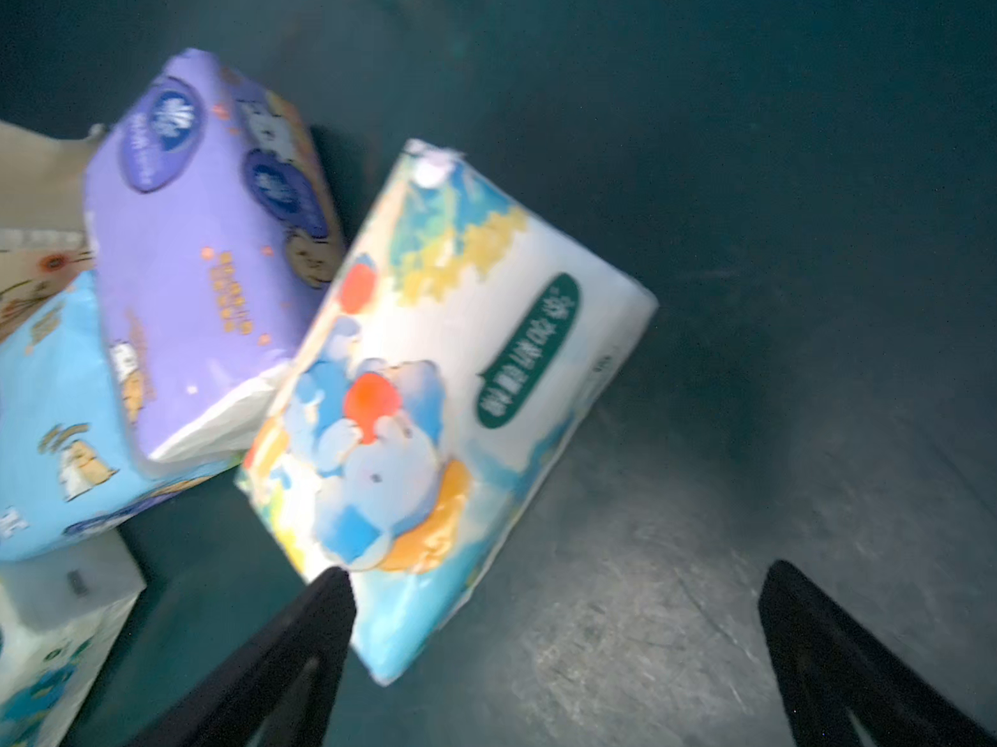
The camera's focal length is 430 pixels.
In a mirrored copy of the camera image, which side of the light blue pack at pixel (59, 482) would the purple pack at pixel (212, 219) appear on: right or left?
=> left
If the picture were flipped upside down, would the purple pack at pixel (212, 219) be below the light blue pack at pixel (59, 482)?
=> yes
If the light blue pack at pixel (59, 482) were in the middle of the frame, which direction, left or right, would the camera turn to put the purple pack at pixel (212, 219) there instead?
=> right
